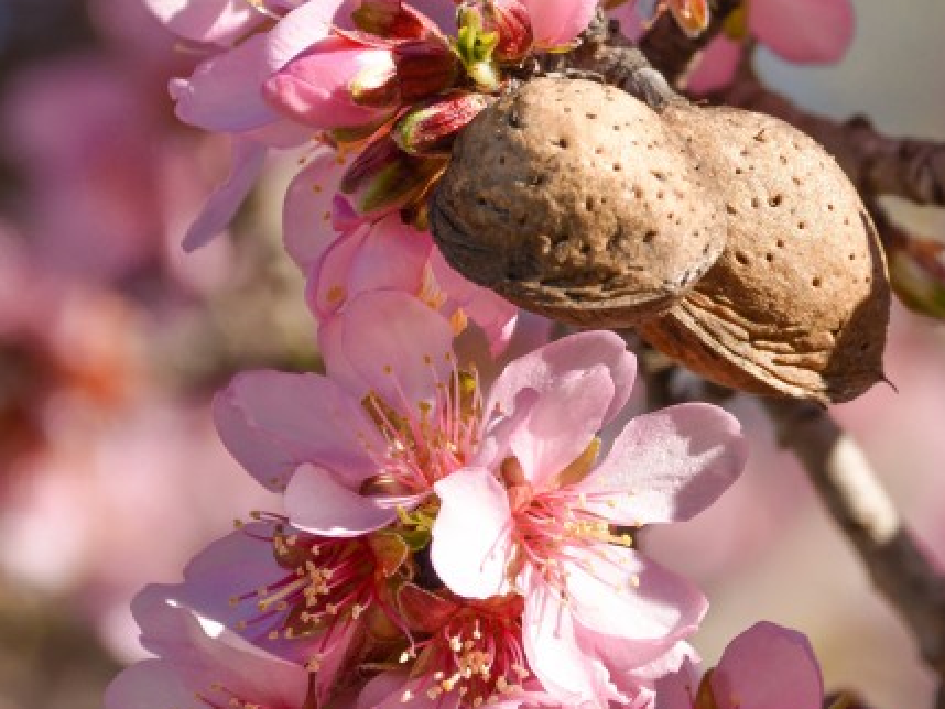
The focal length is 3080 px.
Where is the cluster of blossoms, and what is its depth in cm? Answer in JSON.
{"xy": [476, 630], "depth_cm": 27.1}
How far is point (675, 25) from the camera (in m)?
0.301
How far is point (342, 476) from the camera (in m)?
0.280
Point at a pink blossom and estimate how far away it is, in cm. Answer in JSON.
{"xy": [580, 509], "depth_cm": 27.9}
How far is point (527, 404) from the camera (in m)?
0.274
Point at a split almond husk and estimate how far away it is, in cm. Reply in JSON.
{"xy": [778, 267], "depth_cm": 26.9}
